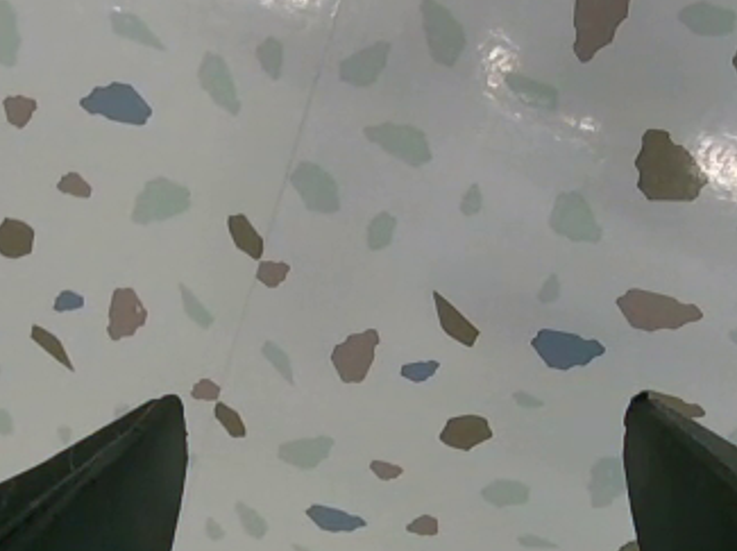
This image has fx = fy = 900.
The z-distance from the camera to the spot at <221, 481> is 296mm.
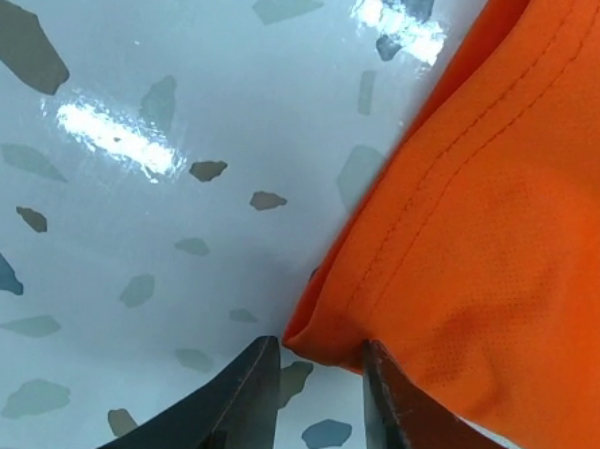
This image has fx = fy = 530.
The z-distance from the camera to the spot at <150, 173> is 133mm.
